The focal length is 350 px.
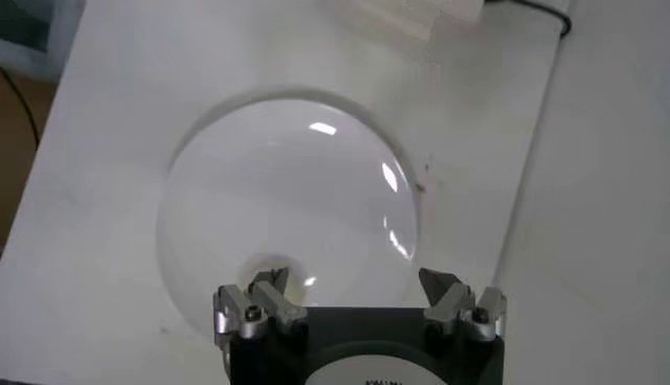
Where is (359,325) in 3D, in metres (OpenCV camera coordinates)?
(0.009, 0.056, 0.151)

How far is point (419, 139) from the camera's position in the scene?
1.526 feet

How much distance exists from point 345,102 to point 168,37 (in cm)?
22.2

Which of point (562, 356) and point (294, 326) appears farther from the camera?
point (562, 356)

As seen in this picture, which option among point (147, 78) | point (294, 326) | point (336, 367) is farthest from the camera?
point (147, 78)

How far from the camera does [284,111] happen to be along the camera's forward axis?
16.16 inches

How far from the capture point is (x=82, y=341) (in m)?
0.388

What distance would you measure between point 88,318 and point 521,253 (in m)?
0.560

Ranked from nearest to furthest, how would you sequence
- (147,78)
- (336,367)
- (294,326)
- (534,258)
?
(336,367), (294,326), (147,78), (534,258)

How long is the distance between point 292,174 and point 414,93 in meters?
0.195

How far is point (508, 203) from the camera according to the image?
492mm

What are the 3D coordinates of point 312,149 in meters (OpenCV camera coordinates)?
(-0.033, -0.059, 0.430)

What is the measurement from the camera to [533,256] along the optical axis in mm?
499

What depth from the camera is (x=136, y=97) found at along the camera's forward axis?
396mm

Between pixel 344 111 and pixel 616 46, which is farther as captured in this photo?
pixel 616 46

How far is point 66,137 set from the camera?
0.382 meters

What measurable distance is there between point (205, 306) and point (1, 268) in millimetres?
215

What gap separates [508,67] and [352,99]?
0.234 meters

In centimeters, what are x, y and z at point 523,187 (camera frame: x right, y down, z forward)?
(26.7, -1.3, 49.8)

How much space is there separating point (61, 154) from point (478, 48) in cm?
53.6

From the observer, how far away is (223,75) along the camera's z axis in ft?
1.360

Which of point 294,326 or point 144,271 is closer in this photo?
point 294,326

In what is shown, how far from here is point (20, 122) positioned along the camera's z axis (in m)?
0.948
